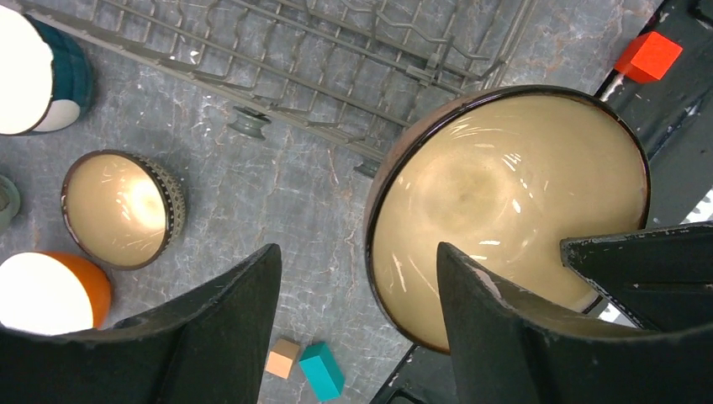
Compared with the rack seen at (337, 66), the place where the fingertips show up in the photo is lower.
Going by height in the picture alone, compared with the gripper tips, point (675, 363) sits lower.
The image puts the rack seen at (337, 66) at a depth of 0.326 metres.
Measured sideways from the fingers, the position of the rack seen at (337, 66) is 0.019 metres to the left.
